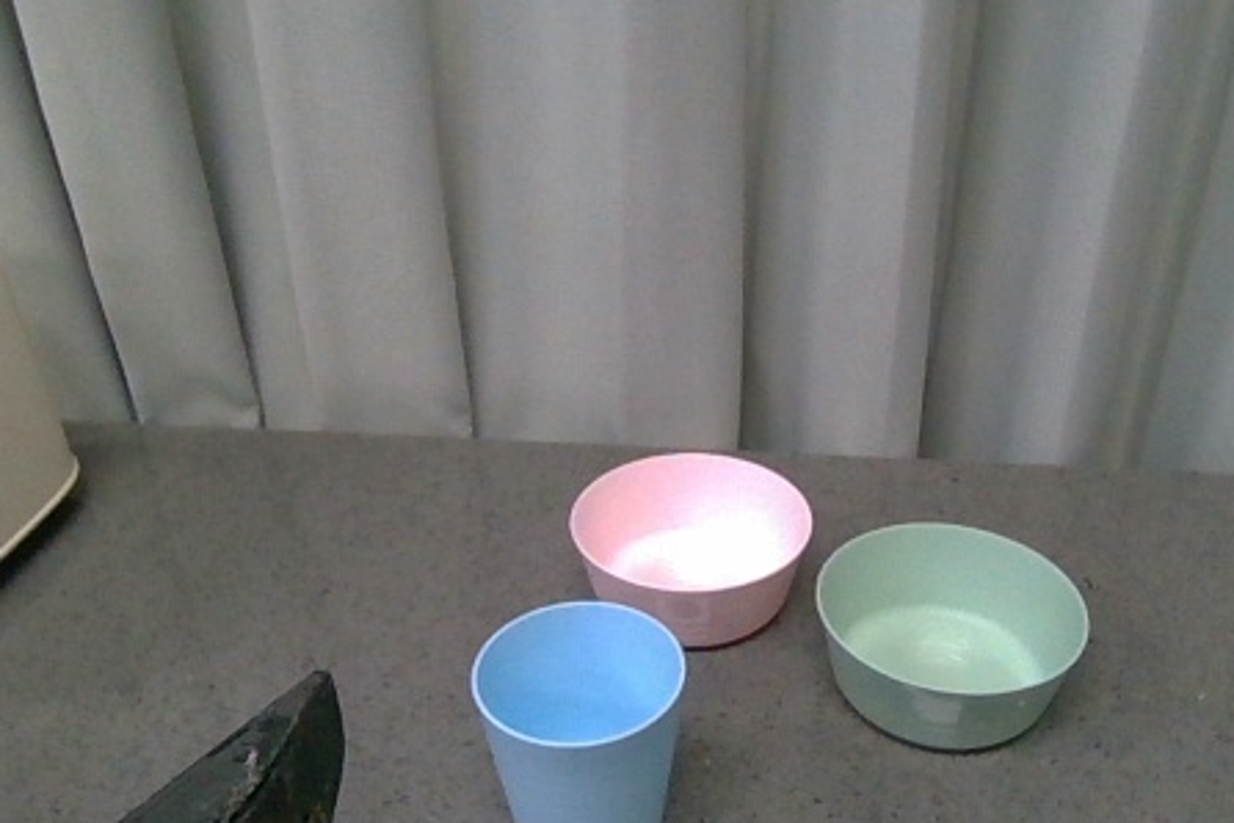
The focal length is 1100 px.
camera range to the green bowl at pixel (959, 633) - 53.6 centimetres
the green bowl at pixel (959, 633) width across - 11.5 centimetres
